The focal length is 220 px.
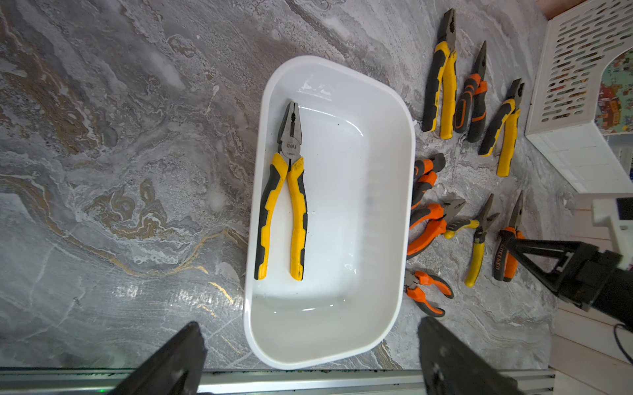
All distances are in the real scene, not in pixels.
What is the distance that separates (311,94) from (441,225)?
251 mm

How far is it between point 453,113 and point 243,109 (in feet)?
0.989

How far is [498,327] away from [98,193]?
641 mm

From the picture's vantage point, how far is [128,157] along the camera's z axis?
18.4 cm

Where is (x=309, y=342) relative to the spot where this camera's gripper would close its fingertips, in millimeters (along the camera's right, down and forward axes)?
(-1, 73, 113)

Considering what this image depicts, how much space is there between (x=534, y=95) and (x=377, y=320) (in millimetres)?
540

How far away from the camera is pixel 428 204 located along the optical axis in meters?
0.335

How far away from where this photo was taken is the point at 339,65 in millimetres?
193

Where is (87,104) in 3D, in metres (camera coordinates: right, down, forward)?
(-0.174, -0.072, 0.173)

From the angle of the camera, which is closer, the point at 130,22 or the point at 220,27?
the point at 130,22

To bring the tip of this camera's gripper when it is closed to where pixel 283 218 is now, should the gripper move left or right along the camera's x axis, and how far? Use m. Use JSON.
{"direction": "left", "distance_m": 0.030}

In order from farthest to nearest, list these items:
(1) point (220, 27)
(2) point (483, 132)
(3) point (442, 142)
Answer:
(2) point (483, 132), (3) point (442, 142), (1) point (220, 27)

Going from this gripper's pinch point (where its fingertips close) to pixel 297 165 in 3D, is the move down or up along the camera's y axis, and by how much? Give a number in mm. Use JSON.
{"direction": "up", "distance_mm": 85}

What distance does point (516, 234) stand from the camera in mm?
414

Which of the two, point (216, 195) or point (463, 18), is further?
point (463, 18)

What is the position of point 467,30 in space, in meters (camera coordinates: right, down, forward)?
(0.254, -0.262, 0.361)

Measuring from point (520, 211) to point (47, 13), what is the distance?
26.18 inches

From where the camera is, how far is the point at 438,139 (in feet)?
1.117

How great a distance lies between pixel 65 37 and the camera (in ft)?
0.545

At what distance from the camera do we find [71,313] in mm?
172

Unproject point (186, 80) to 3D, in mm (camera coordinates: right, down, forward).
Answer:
(-112, -103, 200)

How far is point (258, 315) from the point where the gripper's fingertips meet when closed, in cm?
14.8

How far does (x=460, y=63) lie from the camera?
1.170ft

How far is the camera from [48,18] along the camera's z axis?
16.2 centimetres

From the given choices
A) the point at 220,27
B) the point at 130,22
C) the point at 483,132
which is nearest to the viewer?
the point at 130,22

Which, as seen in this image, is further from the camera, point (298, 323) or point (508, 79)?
point (508, 79)

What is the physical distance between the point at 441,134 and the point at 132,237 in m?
0.397
